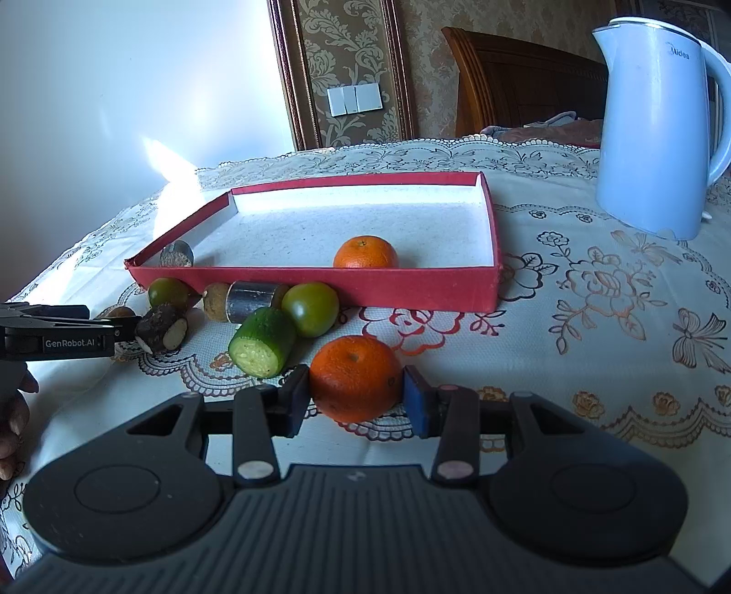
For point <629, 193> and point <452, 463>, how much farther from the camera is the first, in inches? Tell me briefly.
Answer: Just about 7.8 in.
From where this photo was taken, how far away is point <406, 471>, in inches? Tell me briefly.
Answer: 2.2 in or so.
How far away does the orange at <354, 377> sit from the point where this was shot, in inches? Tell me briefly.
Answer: 4.9 in from the camera.
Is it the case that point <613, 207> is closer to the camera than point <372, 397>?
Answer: nope
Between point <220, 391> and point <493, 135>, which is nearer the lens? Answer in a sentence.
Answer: Point <220, 391> is in front.
